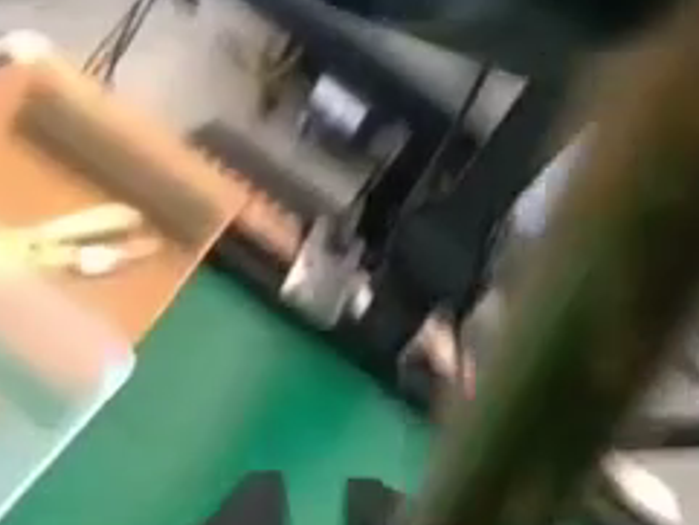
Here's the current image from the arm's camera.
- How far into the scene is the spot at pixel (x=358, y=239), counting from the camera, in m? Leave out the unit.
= 0.924
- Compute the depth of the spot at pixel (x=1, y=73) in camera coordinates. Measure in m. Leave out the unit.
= 0.646
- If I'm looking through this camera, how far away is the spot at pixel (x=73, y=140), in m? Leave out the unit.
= 0.736
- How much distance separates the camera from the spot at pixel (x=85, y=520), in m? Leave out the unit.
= 0.432
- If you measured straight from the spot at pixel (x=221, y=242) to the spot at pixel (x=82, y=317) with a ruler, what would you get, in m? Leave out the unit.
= 0.317
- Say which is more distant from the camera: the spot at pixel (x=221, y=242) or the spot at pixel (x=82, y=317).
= spot at pixel (x=221, y=242)
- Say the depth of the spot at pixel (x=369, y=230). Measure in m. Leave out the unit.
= 0.928
